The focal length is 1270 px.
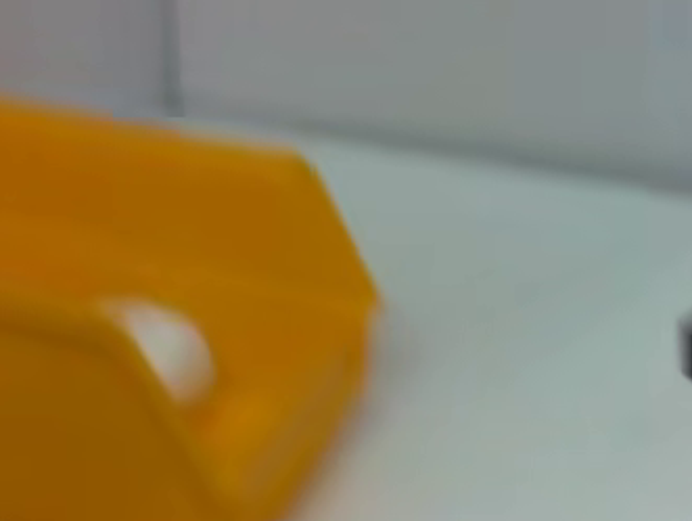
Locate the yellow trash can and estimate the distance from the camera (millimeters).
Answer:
(5, 306), 398 millimeters

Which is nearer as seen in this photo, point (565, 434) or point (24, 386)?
point (24, 386)

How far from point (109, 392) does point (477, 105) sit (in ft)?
1.418

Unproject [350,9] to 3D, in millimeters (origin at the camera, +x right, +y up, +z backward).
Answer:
(3, 153, -780)

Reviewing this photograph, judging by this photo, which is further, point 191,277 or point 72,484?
point 191,277

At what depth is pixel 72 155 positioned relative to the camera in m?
0.526

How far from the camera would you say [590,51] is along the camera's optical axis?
0.745 m

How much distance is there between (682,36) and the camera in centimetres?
72.4

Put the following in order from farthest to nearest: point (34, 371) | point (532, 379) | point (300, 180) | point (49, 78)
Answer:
point (49, 78), point (532, 379), point (300, 180), point (34, 371)

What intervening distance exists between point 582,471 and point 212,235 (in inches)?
7.04

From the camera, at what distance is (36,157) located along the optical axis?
1.750 ft

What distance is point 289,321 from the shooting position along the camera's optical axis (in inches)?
20.33

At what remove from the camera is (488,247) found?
27.12 inches

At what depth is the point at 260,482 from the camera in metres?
0.427

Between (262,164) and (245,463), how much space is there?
128 mm

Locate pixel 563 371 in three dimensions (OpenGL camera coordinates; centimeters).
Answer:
(10.0, -5.1, -58.1)

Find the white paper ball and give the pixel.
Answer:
(162, 344)

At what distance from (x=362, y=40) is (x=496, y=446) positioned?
33.7 cm

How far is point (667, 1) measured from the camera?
71.7cm
